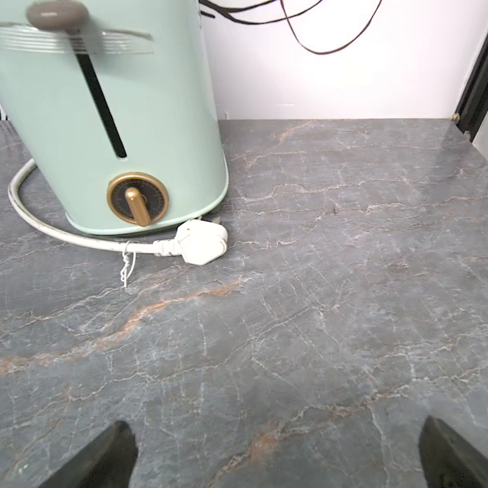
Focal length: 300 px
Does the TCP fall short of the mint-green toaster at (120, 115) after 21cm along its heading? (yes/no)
No.

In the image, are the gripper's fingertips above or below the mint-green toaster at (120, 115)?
Below.

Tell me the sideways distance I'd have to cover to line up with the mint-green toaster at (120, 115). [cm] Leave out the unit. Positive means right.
-9.5

